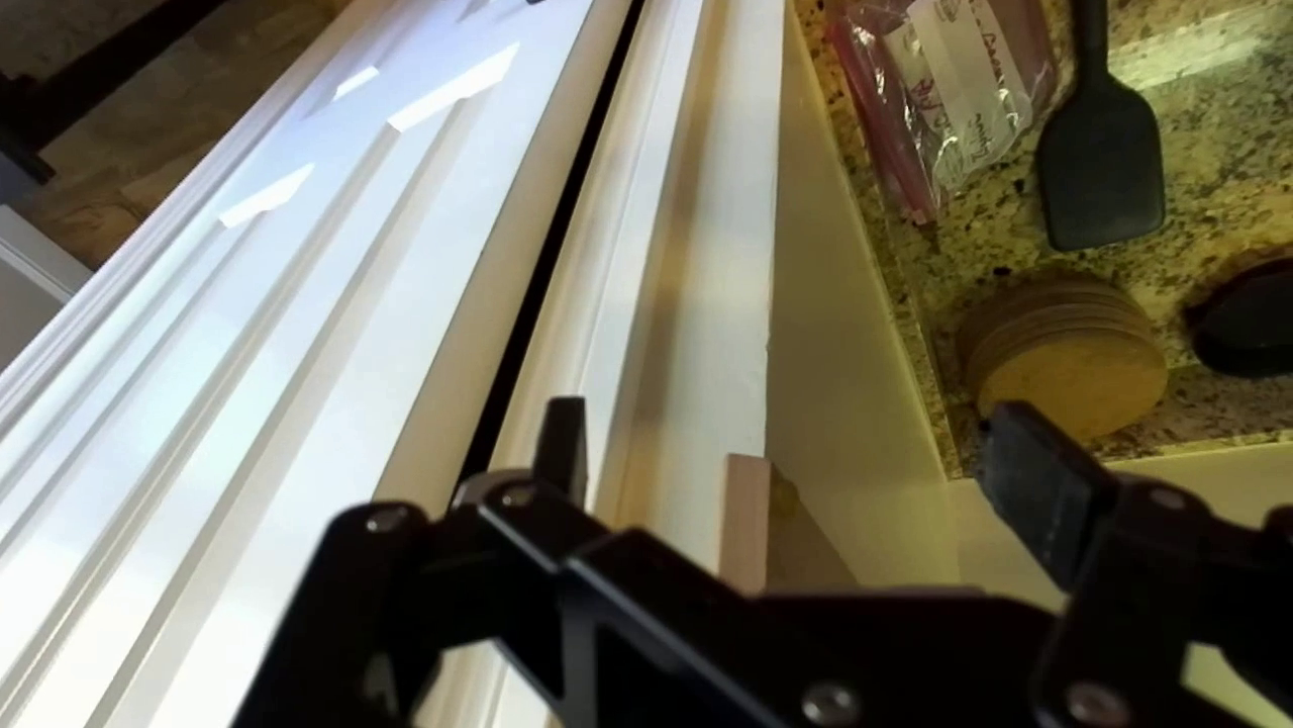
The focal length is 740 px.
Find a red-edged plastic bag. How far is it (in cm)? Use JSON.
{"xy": [950, 59], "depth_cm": 54.0}
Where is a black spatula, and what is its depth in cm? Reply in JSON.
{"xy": [1097, 150], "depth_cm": 65.2}
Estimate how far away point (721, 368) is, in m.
0.29
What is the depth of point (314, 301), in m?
0.45
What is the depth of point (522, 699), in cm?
22.4
